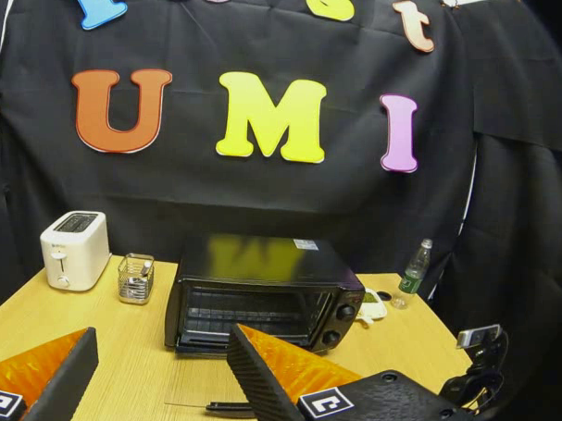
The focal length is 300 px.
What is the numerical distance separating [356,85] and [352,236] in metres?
0.54

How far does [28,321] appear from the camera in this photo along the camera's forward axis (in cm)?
35.5

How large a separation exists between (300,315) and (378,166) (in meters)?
0.60

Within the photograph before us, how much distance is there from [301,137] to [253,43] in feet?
1.13

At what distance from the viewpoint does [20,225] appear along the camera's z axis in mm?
642

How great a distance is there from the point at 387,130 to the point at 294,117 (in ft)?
1.05

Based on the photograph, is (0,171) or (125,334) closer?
(125,334)

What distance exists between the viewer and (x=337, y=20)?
788 mm

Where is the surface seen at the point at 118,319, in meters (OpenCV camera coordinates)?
(-0.291, 0.243, 0.463)

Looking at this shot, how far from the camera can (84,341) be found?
0.337ft

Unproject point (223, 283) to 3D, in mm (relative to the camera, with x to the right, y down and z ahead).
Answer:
(-76, 116, 398)

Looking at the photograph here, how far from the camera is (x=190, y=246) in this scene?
48.9 centimetres

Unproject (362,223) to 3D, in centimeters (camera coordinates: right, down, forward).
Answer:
(27.3, 4.7, 95.3)

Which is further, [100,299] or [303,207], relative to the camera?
[303,207]

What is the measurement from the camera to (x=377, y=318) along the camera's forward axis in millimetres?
633

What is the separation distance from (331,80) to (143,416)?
1009 mm

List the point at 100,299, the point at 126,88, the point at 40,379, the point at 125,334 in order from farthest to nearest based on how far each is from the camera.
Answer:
the point at 126,88 > the point at 100,299 > the point at 125,334 > the point at 40,379

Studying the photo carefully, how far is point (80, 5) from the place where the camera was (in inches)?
21.14

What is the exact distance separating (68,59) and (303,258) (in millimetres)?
854

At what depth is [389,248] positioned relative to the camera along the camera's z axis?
1.01 metres

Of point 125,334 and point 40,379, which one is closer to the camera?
point 40,379

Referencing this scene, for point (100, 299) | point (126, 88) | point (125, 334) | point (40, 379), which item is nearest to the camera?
point (40, 379)

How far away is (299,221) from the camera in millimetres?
898
